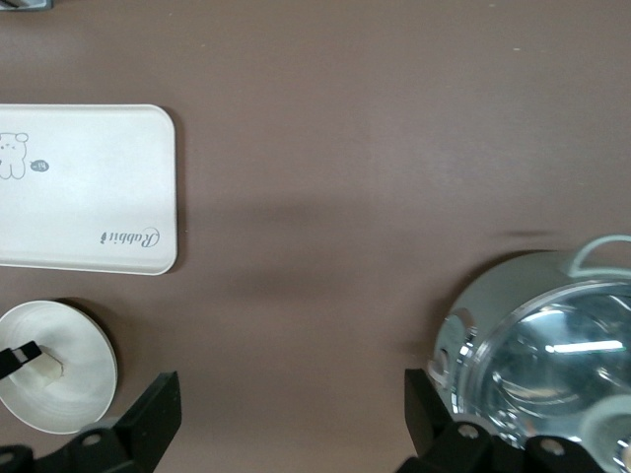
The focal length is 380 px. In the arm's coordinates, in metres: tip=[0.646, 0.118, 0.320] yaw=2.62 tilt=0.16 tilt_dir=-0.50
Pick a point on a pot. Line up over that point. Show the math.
Pot: pixel (533, 357)
Spot straight below the gripper: (347, 255)
Gap right in the image ~ 0.206 m
Gap up in the image ~ -0.101 m
Image right, in the arm's axes = (cos(yaw), sin(yaw)) = (cos(2.62), sin(2.62)) = (-0.867, 0.498)
Image up, in the arm's axes = (-sin(yaw), cos(yaw)) = (-0.498, -0.867)
Move = gap right * image right + gap up * image up = 0.206 * (-0.867, 0.498) + (-0.101) * (-0.498, -0.867) = (-0.128, 0.190) m
New position = tip + move = (0.646, 0.118) + (-0.128, 0.190) = (0.518, 0.308) m
Length of the move = sqrt((-0.128)**2 + 0.190**2) = 0.229 m
Already lined up (within 0.02 m)? 0.229 >= 0.02, so no
